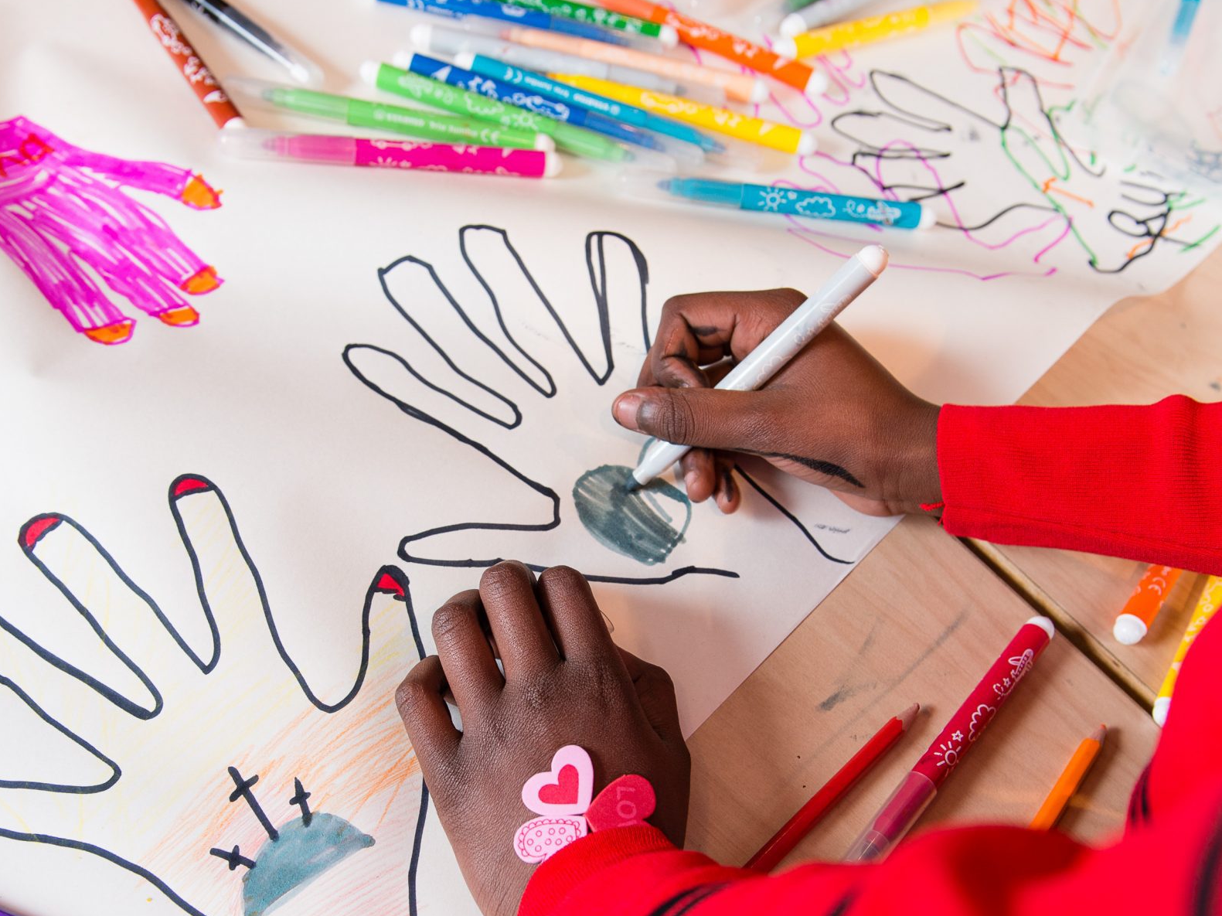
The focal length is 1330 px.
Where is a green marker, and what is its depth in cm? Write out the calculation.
Pixel: (389, 118)
Endpoints: (222, 83), (551, 146)
Span in pixels = √((551 − 222)² + (146 − 83)²) = 335 px
Actual span ≈ 13.9 cm
Depth = focal length × actual span / span in pixels = 1330 × 13.9 / 335 = 55.2 cm
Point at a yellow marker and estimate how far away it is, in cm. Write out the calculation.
Pixel: (702, 114)
Endpoints: (559, 77), (818, 146)
Span in pixels = √((818 − 559)² + (146 − 77)²) = 268 px
Actual span ≈ 11.5 cm
Depth = focal length × actual span / span in pixels = 1330 × 11.5 / 268 = 57.1 cm
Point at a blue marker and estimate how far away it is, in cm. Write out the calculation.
Pixel: (798, 202)
Endpoints: (656, 184), (935, 219)
Span in pixels = √((935 − 656)² + (219 − 184)²) = 281 px
Actual span ≈ 11.8 cm
Depth = focal length × actual span / span in pixels = 1330 × 11.8 / 281 = 55.9 cm
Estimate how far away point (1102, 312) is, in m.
0.562
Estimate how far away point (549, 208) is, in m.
0.552
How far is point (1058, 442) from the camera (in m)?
0.490
